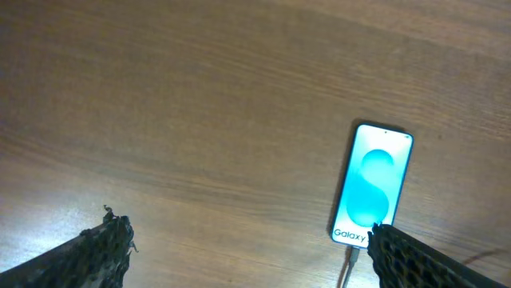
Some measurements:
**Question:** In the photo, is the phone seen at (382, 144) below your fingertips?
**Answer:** no

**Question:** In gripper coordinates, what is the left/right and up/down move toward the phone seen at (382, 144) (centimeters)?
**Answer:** right 16.2 cm / down 7.4 cm

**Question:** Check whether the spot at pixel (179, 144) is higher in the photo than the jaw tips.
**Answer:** yes

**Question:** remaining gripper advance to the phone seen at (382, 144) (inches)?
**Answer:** roughly 9.0 in

